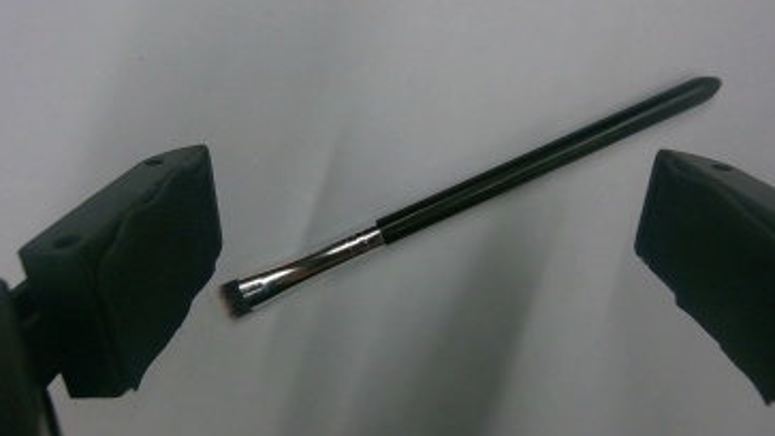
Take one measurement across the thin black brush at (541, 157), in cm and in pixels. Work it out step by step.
Physical size ≈ 15.0 cm
Endpoints: (227, 303), (715, 77)
Apparent size = √((715 - 227)² + (303 - 77)²) = 538 px
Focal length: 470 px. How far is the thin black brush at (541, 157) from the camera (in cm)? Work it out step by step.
Depth = focal length · physical size / apparent size = 470 · 15.0 / 538 = 13.1 cm
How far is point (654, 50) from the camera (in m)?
0.132
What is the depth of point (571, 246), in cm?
13.0
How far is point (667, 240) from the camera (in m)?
0.086
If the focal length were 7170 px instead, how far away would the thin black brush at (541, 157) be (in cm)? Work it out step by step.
Depth = focal length · physical size / apparent size = 7170 · 15.0 / 538 = 199.9 cm
